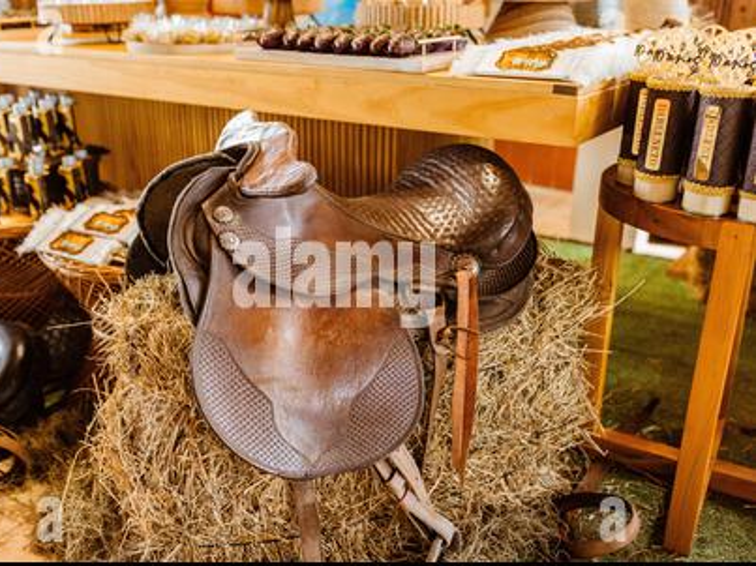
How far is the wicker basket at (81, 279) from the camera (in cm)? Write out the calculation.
Edge pixels: (38, 253), (89, 312)
Physical span ≈ 19.3 cm
Span in the image = sqrt((89 - 38)^2 + (312 - 253)^2) = 78 px
Focal length ≈ 780 px
Depth = focal length * physical span / span in the image = 780 * 19.3 / 78 = 193.0 cm
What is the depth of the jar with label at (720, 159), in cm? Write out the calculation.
Edge pixels: (728, 88), (704, 216)
Physical span ≈ 24.3 cm
Span in the image = sqrt((728 - 704)^2 + (216 - 88)^2) = 130 px
Depth = focal length * physical span / span in the image = 780 * 24.3 / 130 = 145.8 cm
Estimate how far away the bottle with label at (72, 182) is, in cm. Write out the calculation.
Edge pixels: (66, 154), (78, 202)
Physical span ≈ 14.8 cm
Span in the image = sqrt((78 - 66)^2 + (202 - 154)^2) = 49 px
Depth = focal length * physical span / span in the image = 780 * 14.8 / 49 = 235.6 cm
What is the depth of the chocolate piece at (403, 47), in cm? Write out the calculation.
Edge pixels: (387, 45), (419, 45)
Physical span ≈ 6.7 cm
Span in the image = 419 - 387 = 32 px
Depth = focal length * physical span / span in the image = 780 * 6.7 / 32 = 163.3 cm
